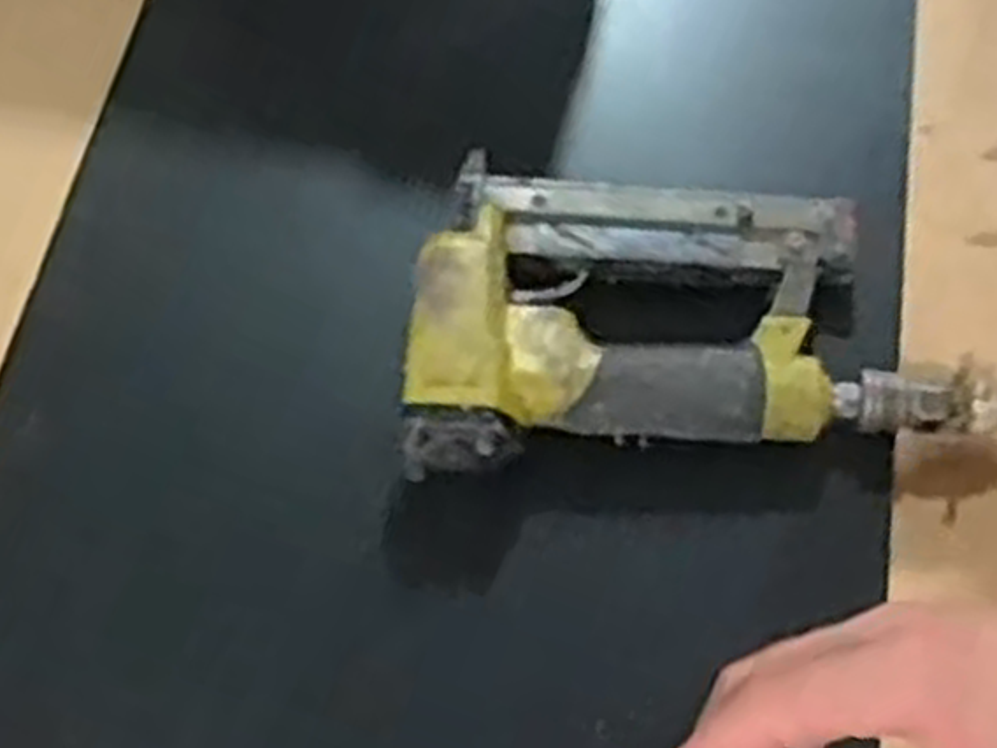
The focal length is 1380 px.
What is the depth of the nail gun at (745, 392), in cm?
58.7
